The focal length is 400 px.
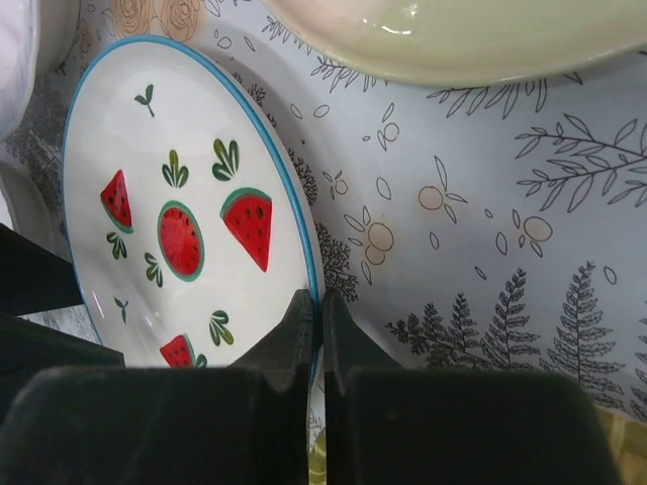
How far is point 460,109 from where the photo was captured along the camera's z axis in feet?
0.399

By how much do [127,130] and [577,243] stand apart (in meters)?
0.208

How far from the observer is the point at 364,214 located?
149 millimetres

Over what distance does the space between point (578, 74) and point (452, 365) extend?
0.098 m

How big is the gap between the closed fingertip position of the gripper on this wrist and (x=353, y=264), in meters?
0.019

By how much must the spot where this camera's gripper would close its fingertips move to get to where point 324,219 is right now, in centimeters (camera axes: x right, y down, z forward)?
(0.1, -3.0, 1.1)

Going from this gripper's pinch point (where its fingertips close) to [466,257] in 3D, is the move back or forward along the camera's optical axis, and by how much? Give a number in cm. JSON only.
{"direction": "back", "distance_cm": 1.9}

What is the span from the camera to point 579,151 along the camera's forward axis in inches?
4.18

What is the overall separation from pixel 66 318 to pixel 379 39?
348 millimetres

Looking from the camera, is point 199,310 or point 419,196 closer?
point 419,196

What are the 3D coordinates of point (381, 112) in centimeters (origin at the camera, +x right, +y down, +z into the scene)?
(2.0, -4.6, 13.7)

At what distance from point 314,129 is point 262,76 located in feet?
0.113

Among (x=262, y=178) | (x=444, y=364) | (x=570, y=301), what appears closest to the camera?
(x=570, y=301)

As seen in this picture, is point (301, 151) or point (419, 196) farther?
point (301, 151)

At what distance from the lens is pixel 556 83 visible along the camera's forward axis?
0.106 metres

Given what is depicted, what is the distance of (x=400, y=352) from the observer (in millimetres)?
153

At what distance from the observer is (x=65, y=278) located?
26.5cm

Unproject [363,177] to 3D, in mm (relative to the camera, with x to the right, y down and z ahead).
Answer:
(15, -26, 146)

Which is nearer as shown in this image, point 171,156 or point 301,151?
point 301,151

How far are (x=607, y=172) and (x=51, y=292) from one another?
30.7cm

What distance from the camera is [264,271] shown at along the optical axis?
174mm

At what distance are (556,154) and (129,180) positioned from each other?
0.204 m

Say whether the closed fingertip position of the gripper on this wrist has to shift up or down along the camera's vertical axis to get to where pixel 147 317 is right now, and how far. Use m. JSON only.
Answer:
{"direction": "down", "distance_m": 0.024}

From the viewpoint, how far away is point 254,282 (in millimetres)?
180

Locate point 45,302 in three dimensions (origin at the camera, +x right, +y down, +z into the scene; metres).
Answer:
(-0.186, 0.037, 0.263)

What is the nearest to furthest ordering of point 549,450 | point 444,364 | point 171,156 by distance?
point 549,450 → point 444,364 → point 171,156

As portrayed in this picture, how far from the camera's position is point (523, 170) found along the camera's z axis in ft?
0.378
